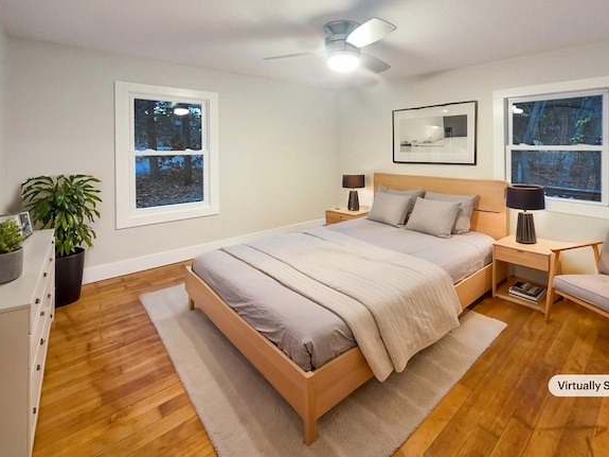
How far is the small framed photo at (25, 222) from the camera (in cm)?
263.5
